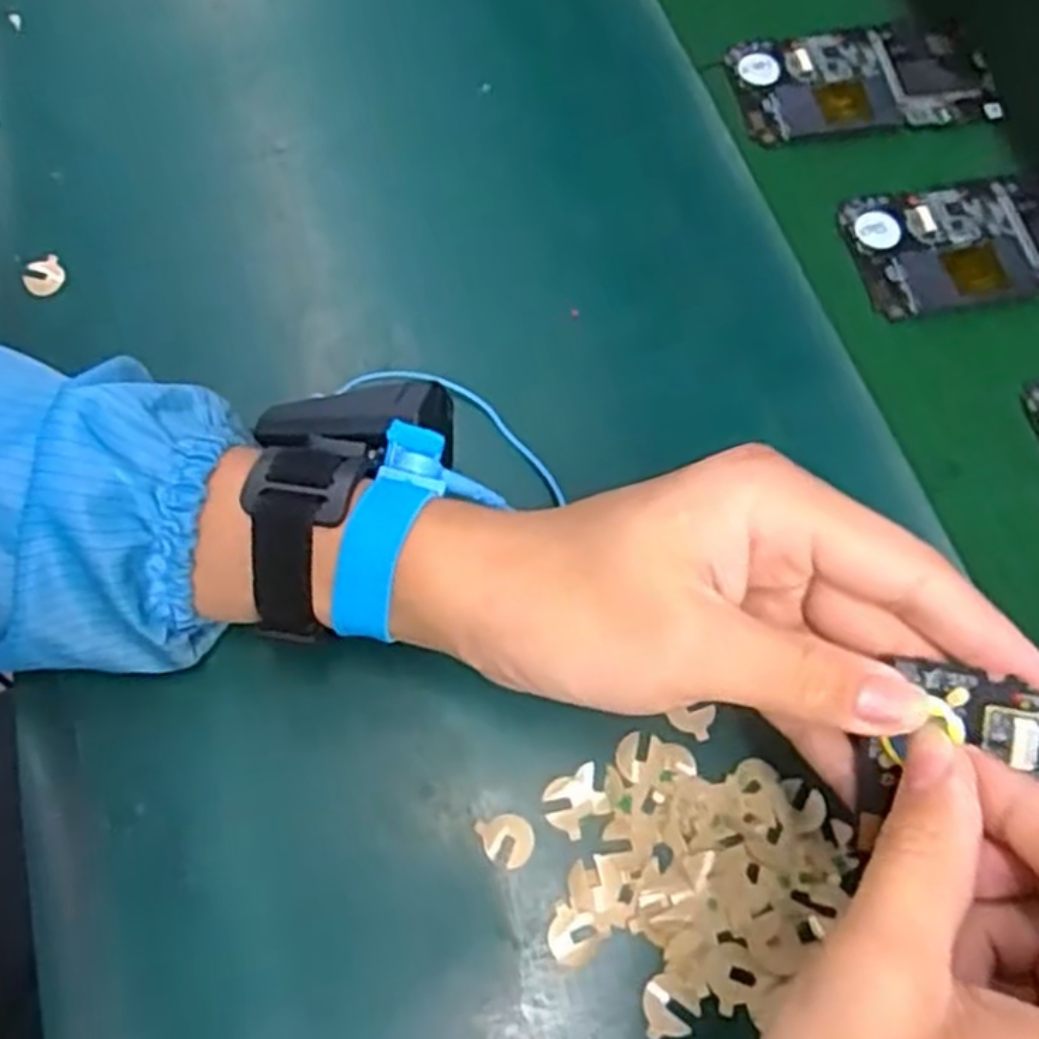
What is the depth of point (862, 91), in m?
0.461
